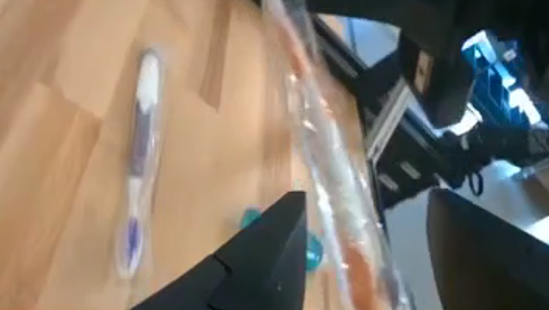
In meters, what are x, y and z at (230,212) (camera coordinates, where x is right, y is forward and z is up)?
(-0.030, 0.375, -0.041)

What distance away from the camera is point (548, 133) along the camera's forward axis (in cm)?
70.8

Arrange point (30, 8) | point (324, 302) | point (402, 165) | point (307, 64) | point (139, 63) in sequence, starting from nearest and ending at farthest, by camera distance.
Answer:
point (307, 64), point (30, 8), point (139, 63), point (324, 302), point (402, 165)

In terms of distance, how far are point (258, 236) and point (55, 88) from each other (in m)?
0.264

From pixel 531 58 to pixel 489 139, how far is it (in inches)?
24.24

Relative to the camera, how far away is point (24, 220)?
0.845ft

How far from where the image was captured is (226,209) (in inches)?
14.73

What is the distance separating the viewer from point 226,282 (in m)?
0.068

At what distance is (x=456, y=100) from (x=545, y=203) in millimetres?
6042

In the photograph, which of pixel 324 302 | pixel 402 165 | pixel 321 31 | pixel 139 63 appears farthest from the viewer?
pixel 402 165

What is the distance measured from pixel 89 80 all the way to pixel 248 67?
0.195 m

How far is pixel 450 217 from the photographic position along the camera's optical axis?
8.9 cm

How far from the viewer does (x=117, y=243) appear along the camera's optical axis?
0.953 feet

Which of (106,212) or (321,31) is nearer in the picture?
(106,212)

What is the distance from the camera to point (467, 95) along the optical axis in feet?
0.804

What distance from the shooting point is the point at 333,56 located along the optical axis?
65.4 centimetres

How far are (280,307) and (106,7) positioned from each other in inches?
14.03

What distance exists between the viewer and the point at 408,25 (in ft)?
0.693

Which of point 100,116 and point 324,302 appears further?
point 324,302

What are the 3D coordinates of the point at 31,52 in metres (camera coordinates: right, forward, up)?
(-0.142, 0.308, 0.061)

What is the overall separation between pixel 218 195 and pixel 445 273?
11.46 inches

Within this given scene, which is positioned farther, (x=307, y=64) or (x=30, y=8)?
(x=30, y=8)

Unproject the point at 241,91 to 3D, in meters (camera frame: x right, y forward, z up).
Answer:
(-0.029, 0.471, 0.060)
